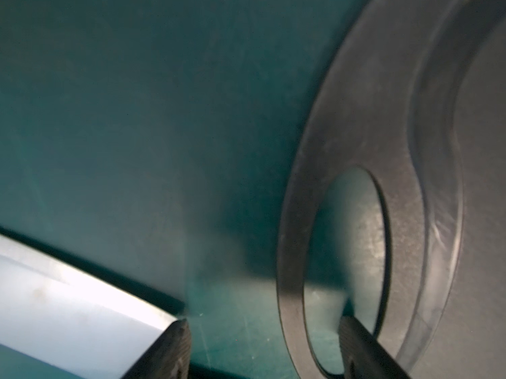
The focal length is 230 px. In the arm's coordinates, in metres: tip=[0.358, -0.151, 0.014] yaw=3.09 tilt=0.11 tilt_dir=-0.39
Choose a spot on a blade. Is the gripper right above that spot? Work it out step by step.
Blade: at (33, 300)
Spot straight below the gripper: (265, 314)
Error right in the image ~ -0.112 m
Error up in the image ~ -0.004 m
Image right, in the arm's axes = (cos(yaw), sin(yaw)) = (cos(3.09), sin(3.09)) = (-0.999, 0.052)
Image up, in the arm's axes = (-sin(yaw), cos(yaw)) = (-0.052, -0.999)
Move = error right * image right + error up * image up = -0.112 * (-0.999, 0.052) + (-0.004) * (-0.052, -0.999) = (0.112, -0.002) m
Target = tip + move = (0.358, -0.151) + (0.112, -0.002) = (0.470, -0.153) m
Length of the move = sqrt(0.112**2 + (-0.002)**2) = 0.112 m
Lined up (within 0.02 m)? 0.112 >= 0.02, so no
